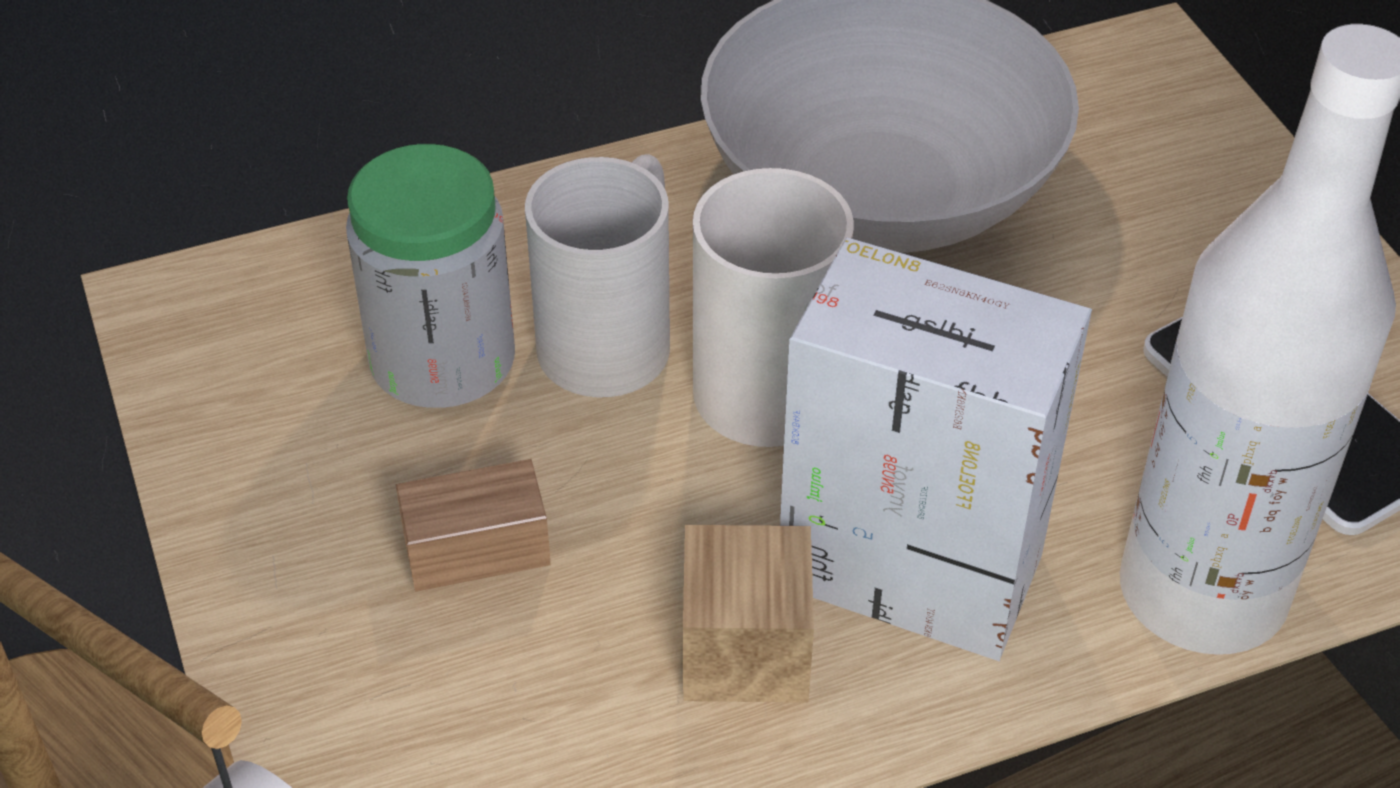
1. Find the distance between the bottle near (1270, 373) and the camera. I need it in millimeters.
about 774 millimeters
2. From where this photo was taken, how far away is the block near (474, 524), in millimeters?
about 907 millimeters
3. Say the depth of point (647, 144). I need it in millimeters.
about 1130 millimeters
4. distance from camera to point (600, 702), in millimeters?
about 887 millimeters
5. How far off is the block near (474, 524) from the box near (927, 441), in millimeters?
about 211 millimeters
